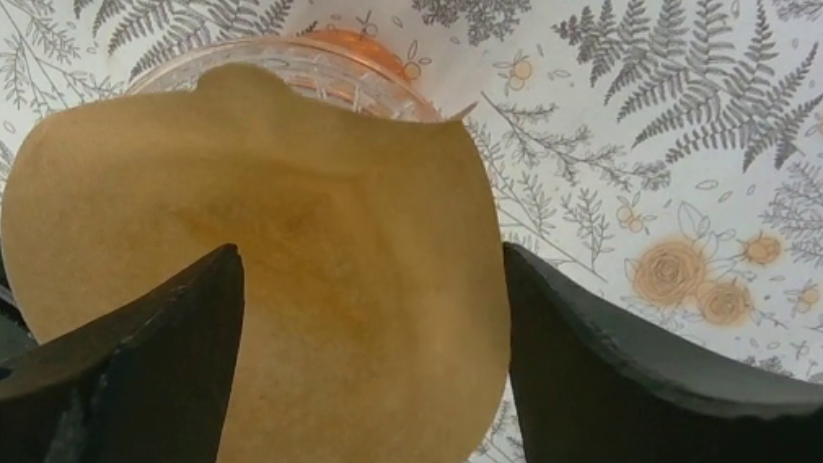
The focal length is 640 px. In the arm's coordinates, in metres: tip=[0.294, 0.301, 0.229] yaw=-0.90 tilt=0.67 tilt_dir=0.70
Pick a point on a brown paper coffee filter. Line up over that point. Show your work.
Brown paper coffee filter: at (351, 269)
Spot straight below the gripper: (365, 261)
Offset right in the image ≈ -0.003 m
Offset up in the image ≈ -0.003 m
Image right, in the arm's axes = (cos(yaw), sin(yaw)) = (cos(-0.90), sin(-0.90)) = (0.622, -0.783)
Image up, in the arm's axes = (-sin(yaw), cos(yaw)) = (0.783, 0.622)
Move = offset right × image right + offset up × image up = -0.003 × (0.622, -0.783) + (-0.003) × (0.783, 0.622) = (-0.004, 0.000) m
Goal = tip + move = (0.294, 0.301) + (-0.004, 0.000) = (0.290, 0.301) m
Length of the move = √((-0.004)² + 0.000²) = 0.004 m
Lined up before moving (within 0.02 m)? 0.004 < 0.02, so yes
